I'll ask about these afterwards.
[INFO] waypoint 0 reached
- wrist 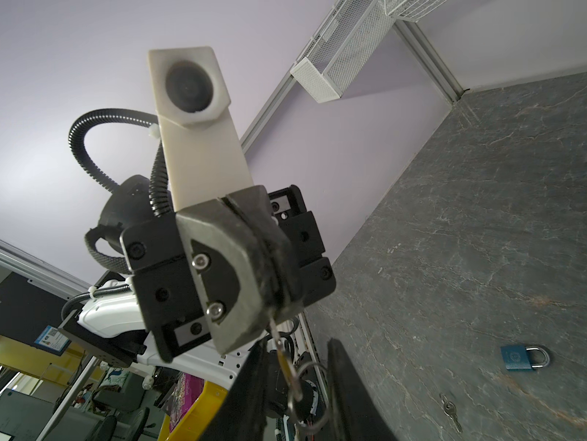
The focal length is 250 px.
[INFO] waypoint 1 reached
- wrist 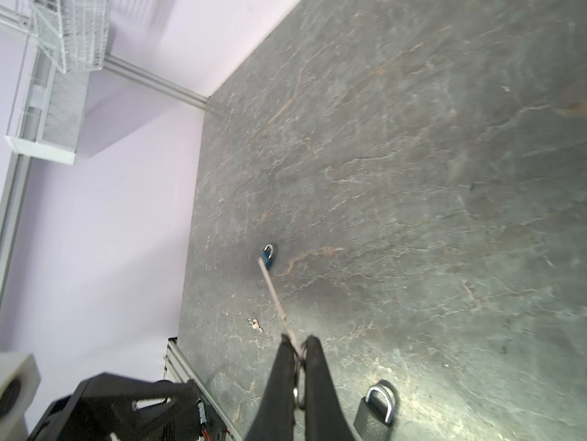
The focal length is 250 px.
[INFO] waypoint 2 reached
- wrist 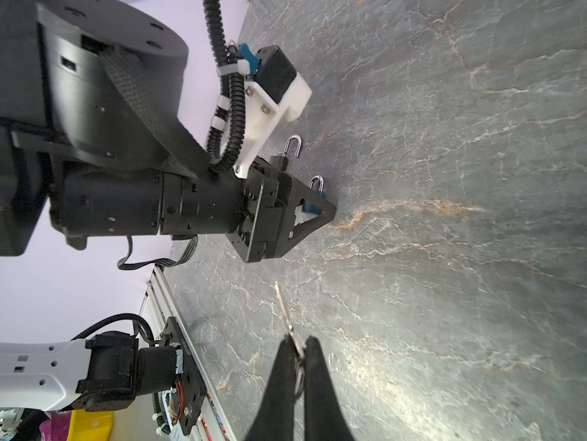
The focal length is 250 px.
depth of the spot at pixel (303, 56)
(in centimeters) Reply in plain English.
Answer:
Maybe 36.7 centimeters.
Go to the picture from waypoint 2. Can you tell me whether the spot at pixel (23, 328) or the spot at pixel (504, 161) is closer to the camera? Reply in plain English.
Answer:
I'd say the spot at pixel (504, 161).
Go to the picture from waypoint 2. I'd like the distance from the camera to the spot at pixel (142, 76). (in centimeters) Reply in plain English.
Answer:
The spot at pixel (142, 76) sits about 10.5 centimeters away.
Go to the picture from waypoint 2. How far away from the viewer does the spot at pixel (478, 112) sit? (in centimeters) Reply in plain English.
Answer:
The camera is 17.8 centimeters from the spot at pixel (478, 112).
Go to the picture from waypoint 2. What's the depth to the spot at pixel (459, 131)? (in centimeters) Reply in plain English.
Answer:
Around 18.5 centimeters.
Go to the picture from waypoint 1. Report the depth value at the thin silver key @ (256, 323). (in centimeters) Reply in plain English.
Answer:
42.0 centimeters from the camera.
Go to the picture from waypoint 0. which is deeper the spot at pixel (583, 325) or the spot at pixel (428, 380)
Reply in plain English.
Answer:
The spot at pixel (428, 380) is further.
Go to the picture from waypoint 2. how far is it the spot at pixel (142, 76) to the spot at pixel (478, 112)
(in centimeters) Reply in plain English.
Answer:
About 21.4 centimeters.
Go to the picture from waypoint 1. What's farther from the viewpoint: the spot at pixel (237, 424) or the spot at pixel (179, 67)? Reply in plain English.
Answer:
The farther one is the spot at pixel (179, 67).
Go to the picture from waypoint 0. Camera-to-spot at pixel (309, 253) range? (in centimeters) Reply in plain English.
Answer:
15.8 centimeters, roughly.
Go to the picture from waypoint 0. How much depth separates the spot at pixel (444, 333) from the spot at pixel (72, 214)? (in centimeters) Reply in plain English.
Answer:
That's about 24.8 centimeters.
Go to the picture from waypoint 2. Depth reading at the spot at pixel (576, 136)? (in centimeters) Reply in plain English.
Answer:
About 13.8 centimeters from the camera.
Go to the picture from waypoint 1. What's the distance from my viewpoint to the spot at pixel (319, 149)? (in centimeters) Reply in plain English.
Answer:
Its depth is about 34.9 centimeters.
